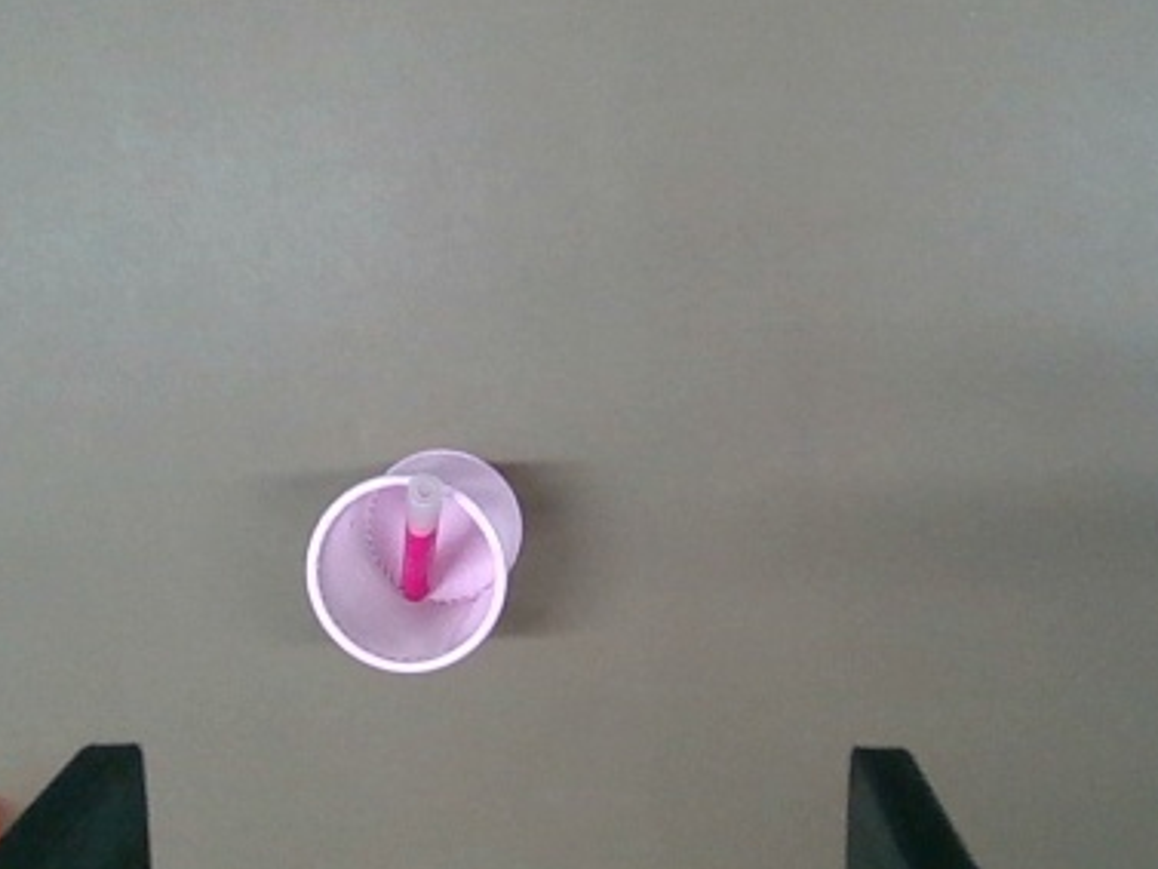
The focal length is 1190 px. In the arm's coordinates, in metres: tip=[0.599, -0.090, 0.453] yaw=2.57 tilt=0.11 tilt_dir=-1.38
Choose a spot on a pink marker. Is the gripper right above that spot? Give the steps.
Pink marker: at (425, 492)
Where the gripper would land: (623, 479)
Gap right in the picture: about -0.088 m
Gap up in the picture: about 0.003 m
Picture right, in the arm's axes = (cos(yaw), sin(yaw)) = (cos(2.57), sin(2.57)) = (-0.841, 0.541)
Picture up, in the arm's axes = (-sin(yaw), cos(yaw)) = (-0.541, -0.841)
Move = gap right * picture right + gap up * picture up = -0.088 * (-0.841, 0.541) + 0.003 * (-0.541, -0.841) = (0.072, -0.050) m
Target = tip + move = (0.599, -0.090) + (0.072, -0.050) = (0.671, -0.140) m
Length of the move = sqrt(0.072^2 + (-0.050)^2) = 0.088 m
Lined up (within 0.02 m)? 0.088 >= 0.02, so no
